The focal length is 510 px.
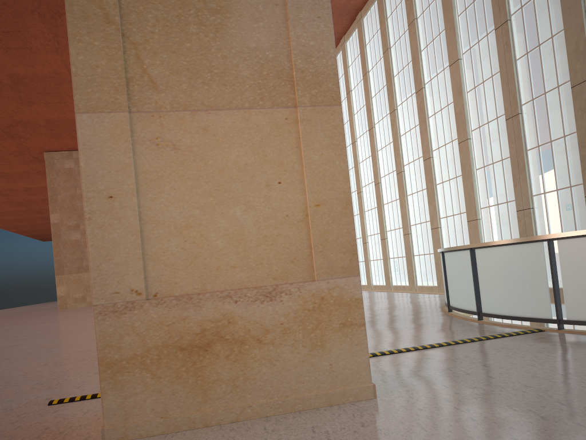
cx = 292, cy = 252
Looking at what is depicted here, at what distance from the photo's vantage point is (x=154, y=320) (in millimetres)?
5502

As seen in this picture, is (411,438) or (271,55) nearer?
(411,438)

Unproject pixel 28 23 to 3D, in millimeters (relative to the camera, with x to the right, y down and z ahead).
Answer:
(-15256, -13245, 29190)

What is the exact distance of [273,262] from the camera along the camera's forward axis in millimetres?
5858

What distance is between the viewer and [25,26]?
29465 millimetres

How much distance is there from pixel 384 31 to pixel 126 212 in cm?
2714

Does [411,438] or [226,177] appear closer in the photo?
[411,438]

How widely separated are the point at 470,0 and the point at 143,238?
2065 centimetres

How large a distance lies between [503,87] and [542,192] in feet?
14.5

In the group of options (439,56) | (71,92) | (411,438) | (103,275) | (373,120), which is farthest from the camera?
(71,92)

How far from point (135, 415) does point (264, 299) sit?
6.04ft

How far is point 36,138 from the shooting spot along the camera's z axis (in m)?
50.5

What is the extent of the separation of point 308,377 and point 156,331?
180 cm

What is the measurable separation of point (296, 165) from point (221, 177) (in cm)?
89

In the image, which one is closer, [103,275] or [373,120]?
[103,275]

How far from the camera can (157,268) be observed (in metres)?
5.57

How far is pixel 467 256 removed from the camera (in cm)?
1188

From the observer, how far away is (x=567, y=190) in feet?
55.2

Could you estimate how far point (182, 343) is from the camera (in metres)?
5.55

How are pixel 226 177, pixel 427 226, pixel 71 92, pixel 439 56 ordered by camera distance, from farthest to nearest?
pixel 71 92 > pixel 427 226 > pixel 439 56 > pixel 226 177

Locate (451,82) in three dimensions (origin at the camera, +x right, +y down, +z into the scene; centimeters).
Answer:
(710, -764, 2265)

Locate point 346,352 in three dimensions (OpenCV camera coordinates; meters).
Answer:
(0.63, 1.17, 5.96)

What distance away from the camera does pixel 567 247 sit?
8943 mm
